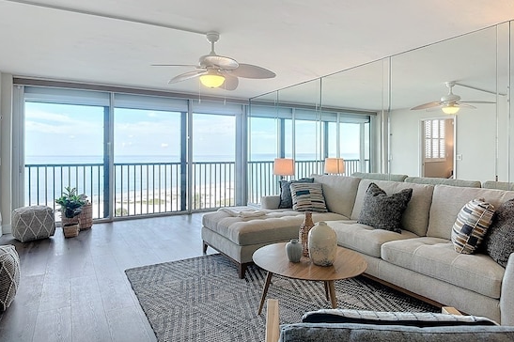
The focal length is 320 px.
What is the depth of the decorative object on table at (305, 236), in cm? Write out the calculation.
Opposite edges: (310, 211), (303, 255)
Physical span ≈ 33.2 cm
Apparent span = √((310 - 303)² + (255 - 211)²) = 45 px
Distance = focal length · physical span / apparent span = 320 · 33.2 / 45 = 236.1 cm
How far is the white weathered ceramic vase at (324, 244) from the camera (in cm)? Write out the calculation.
Opposite edges: (323, 221), (323, 266)
Physical span ≈ 30.5 cm
Apparent span = 266 - 221 = 45 px
Distance = focal length · physical span / apparent span = 320 · 30.5 / 45 = 216.9 cm
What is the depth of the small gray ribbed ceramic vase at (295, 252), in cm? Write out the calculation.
Opposite edges: (294, 239), (294, 263)
Physical span ≈ 16.8 cm
Apparent span = 263 - 239 = 24 px
Distance = focal length · physical span / apparent span = 320 · 16.8 / 24 = 224.0 cm
